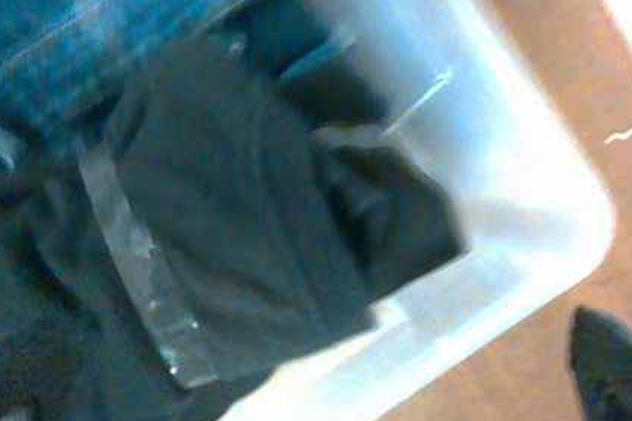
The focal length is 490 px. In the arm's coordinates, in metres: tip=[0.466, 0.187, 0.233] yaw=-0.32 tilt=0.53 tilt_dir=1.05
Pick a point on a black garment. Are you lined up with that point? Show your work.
Black garment: at (246, 203)
Where the gripper would land: (274, 283)
Offset right in the picture ≈ -0.010 m
Offset up in the picture ≈ 0.030 m
Picture right, in the arm's axes = (cos(yaw), sin(yaw)) = (cos(-0.32), sin(-0.32)) = (0.949, -0.315)
Picture up, in the arm's axes = (-sin(yaw), cos(yaw)) = (0.315, 0.949)
Move = offset right * picture right + offset up * picture up = -0.010 * (0.949, -0.315) + 0.030 * (0.315, 0.949) = (0.000, 0.032) m
Goal = tip + move = (0.466, 0.187) + (0.000, 0.032) = (0.466, 0.219) m
Distance to move = sqrt(0.000^2 + 0.032^2) = 0.032 m
Lined up (within 0.02 m)? 0.032 >= 0.02, so no
